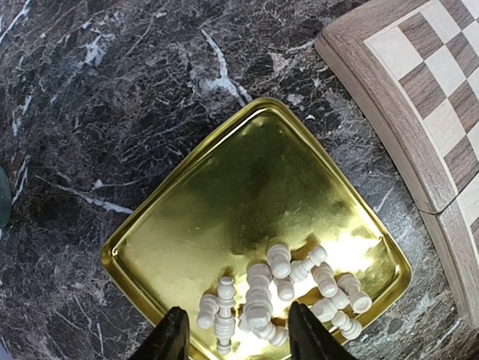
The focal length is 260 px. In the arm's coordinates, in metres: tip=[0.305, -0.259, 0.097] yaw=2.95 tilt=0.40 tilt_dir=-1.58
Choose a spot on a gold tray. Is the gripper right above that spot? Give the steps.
Gold tray: at (260, 183)
Where the gripper would land: (247, 257)
Gap right in the picture ~ 0.009 m
Gap up in the picture ~ 0.051 m
Picture right, in the arm's axes = (cos(yaw), sin(yaw)) = (cos(2.95), sin(2.95)) = (-0.982, 0.190)
Picture up, in the arm's axes = (-sin(yaw), cos(yaw)) = (-0.190, -0.982)
Move = gap right * picture right + gap up * picture up = 0.009 * (-0.982, 0.190) + 0.051 * (-0.190, -0.982) = (-0.019, -0.048) m
Goal = tip + move = (0.305, -0.259) + (-0.019, -0.048) = (0.286, -0.307) m
Length of the move = sqrt((-0.019)**2 + (-0.048)**2) = 0.052 m
Lined up (within 0.02 m)? 0.052 >= 0.02, so no
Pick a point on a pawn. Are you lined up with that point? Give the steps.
Pawn: at (300, 268)
Where the gripper would land: (247, 257)
Gap right in the picture ~ 0.034 m
Gap up in the picture ~ -0.004 m
Picture right, in the arm's axes = (cos(yaw), sin(yaw)) = (cos(2.95), sin(2.95)) = (-0.982, 0.190)
Picture up, in the arm's axes = (-sin(yaw), cos(yaw)) = (-0.190, -0.982)
Move = gap right * picture right + gap up * picture up = 0.034 * (-0.982, 0.190) + (-0.004) * (-0.190, -0.982) = (-0.033, 0.010) m
Goal = tip + move = (0.305, -0.259) + (-0.033, 0.010) = (0.272, -0.249) m
Length of the move = sqrt((-0.033)**2 + 0.010**2) = 0.034 m
Lined up (within 0.02 m)? 0.034 >= 0.02, so no
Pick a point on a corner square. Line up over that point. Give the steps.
Corner square: at (416, 28)
Where the gripper would land: (247, 257)
Gap right in the picture ~ 0.125 m
Gap up in the picture ~ 0.157 m
Picture right, in the arm's axes = (cos(yaw), sin(yaw)) = (cos(2.95), sin(2.95)) = (-0.982, 0.190)
Picture up, in the arm's axes = (-sin(yaw), cos(yaw)) = (-0.190, -0.982)
Move = gap right * picture right + gap up * picture up = 0.125 * (-0.982, 0.190) + 0.157 * (-0.190, -0.982) = (-0.153, -0.130) m
Goal = tip + move = (0.305, -0.259) + (-0.153, -0.130) = (0.152, -0.389) m
Length of the move = sqrt((-0.153)**2 + (-0.130)**2) = 0.201 m
Lined up before moving (within 0.02 m)? 0.201 >= 0.02, so no
